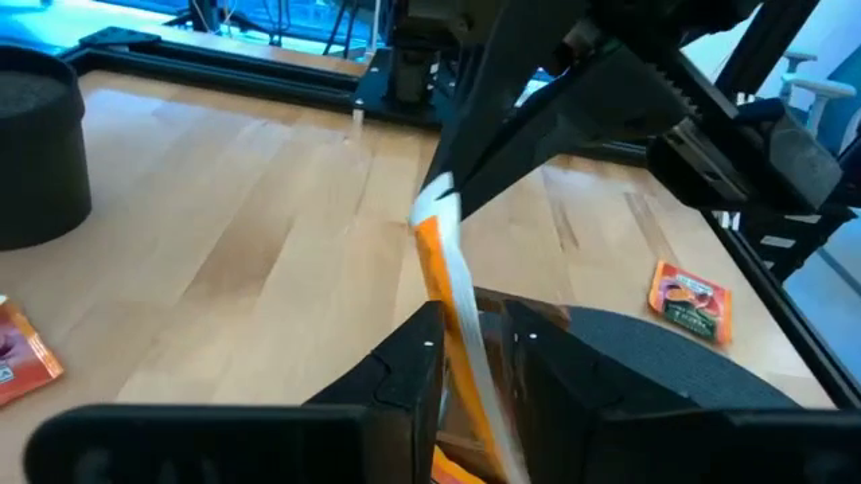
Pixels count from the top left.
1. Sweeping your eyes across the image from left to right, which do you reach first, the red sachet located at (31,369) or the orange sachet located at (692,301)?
the red sachet
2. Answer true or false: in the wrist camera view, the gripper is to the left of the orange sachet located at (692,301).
true
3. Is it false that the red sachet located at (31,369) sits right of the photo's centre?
yes
